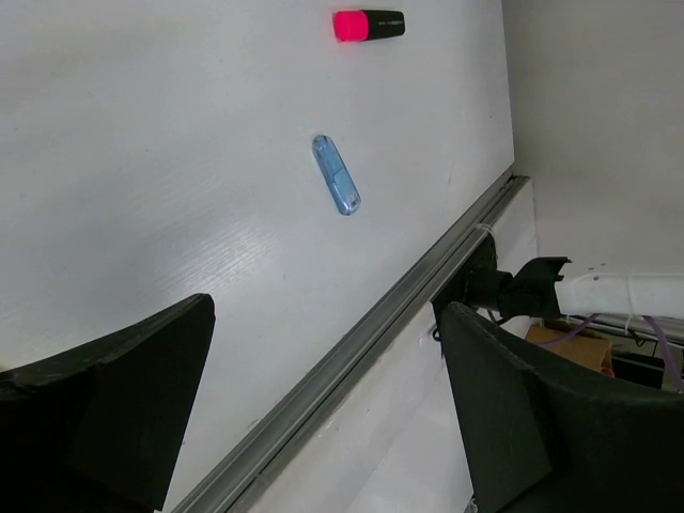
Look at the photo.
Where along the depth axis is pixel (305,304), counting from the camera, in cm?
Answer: 41.7
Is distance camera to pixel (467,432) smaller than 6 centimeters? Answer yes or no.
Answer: No
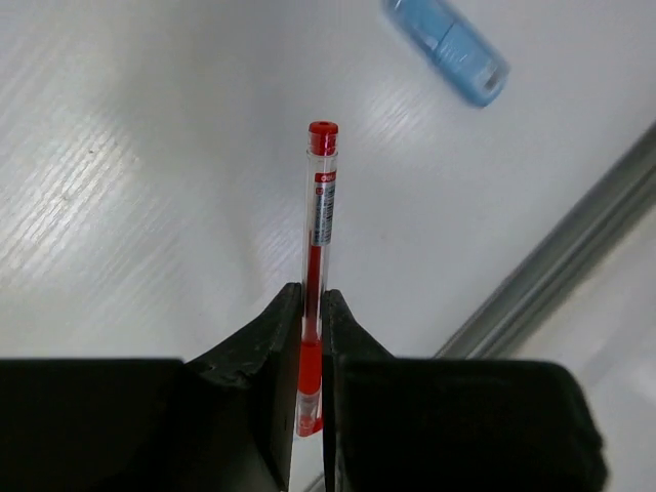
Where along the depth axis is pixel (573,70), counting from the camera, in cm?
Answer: 25.1
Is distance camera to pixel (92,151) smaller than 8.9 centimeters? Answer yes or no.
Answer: No
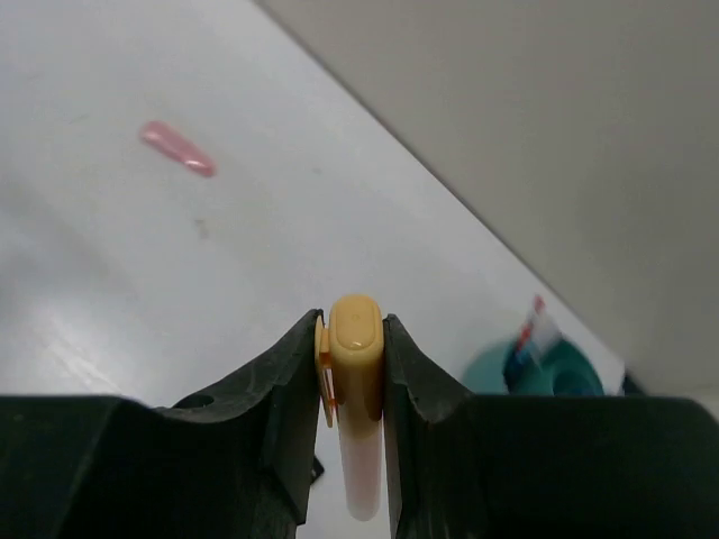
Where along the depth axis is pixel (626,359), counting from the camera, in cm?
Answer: 66.5
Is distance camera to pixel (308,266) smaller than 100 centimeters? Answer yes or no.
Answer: Yes
